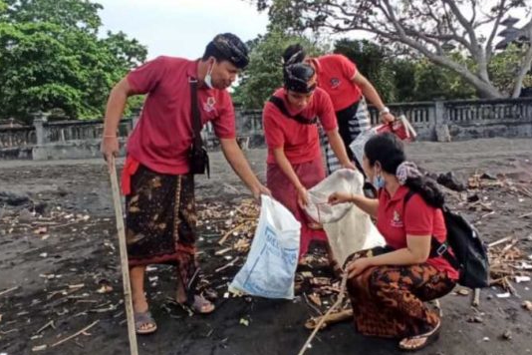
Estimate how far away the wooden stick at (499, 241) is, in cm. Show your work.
Endpoints: (487, 246), (511, 237)
Physical span ≈ 22.6 cm
Span in pixels = √((511 - 487)² + (246 - 237)²) = 26 px
Focal length ≈ 510 px
Depth = focal length · physical span / span in pixels = 510 · 22.6 / 26 = 443.3 cm
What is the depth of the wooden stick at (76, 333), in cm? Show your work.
Endpoints: (51, 347), (99, 321)
Physical span ≈ 32.6 cm
Span in pixels = √((99 - 51)² + (347 - 321)²) = 55 px
Depth = focal length · physical span / span in pixels = 510 · 32.6 / 55 = 302.3 cm
